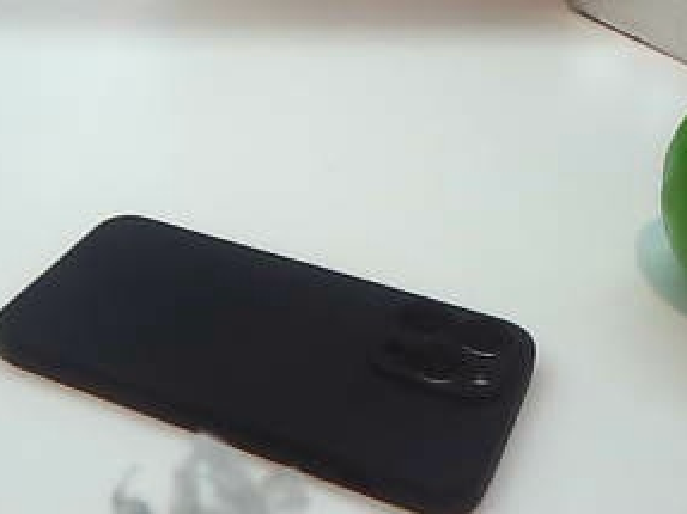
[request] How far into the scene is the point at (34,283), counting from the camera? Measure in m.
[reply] About 0.36 m
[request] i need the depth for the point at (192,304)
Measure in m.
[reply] About 0.36 m
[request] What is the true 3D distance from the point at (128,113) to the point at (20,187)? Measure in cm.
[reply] About 7 cm
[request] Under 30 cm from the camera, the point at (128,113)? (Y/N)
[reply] N
